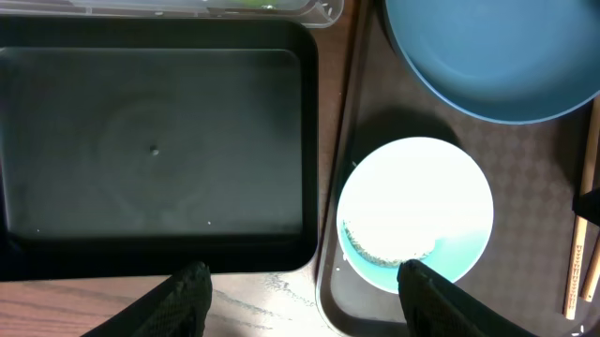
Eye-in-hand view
gripper approach distance the blue dish seen at (x=502, y=55): 21.2cm
hand lateral shift for the blue dish seen at (x=502, y=55): right: 17.7cm
the black tray seen at (x=159, y=107) left or right of hand: left
the brown tray seen at (x=528, y=155) left-right offset relative to the gripper: right: 20.8cm
fingertip plane to the brown tray seen at (x=528, y=155): 18.5cm
